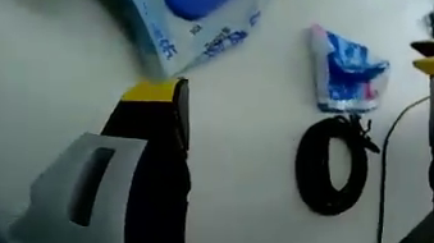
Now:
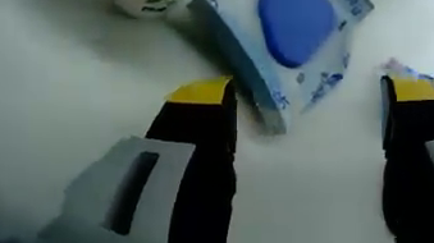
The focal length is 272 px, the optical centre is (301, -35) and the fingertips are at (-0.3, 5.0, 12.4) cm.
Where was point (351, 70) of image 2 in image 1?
[262, 30]
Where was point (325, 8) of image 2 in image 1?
out of view
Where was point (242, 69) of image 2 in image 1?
[130, 16]
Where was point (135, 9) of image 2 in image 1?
out of view
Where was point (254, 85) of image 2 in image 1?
[138, 30]
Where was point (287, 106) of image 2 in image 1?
[174, 55]
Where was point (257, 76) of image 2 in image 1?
[141, 21]
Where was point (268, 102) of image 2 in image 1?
[149, 47]
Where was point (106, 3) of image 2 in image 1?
out of view
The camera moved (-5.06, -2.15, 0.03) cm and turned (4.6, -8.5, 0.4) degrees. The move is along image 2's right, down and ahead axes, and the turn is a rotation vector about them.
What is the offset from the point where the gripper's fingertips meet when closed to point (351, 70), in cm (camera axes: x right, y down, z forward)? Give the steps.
Same point in image 1: (262, 30)
Lens distortion: too large to triangulate
Depth by eye: about 26.5 cm
Right of the camera: about 5.2 cm
Down from the camera: about 11.1 cm
From the fingertips = (right, down, depth) - fingertips = (5.2, 11.1, 26.5) - (-0.3, 5.0, 12.4) = (5.5, 6.1, 14.1) cm
Would closing now pinch that exact spot? no
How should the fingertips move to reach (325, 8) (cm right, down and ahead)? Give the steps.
Same point in image 1: out of view, so can't triangulate
Depth by eye: about 28.2 cm
Right of the camera = (x - centre x) * depth / focal length = (325 - 301) * 28.2 / 272 = 2.5 cm
Down from the camera = (y - centre y) * depth / focal length = (8 - (-35)) * 28.2 / 272 = 4.5 cm
From the fingertips = (right, down, depth) - fingertips = (2.5, 4.5, 28.2) - (-0.3, 5.0, 12.4) = (2.8, -0.5, 15.8) cm
Would closing now pinch that exact spot? no
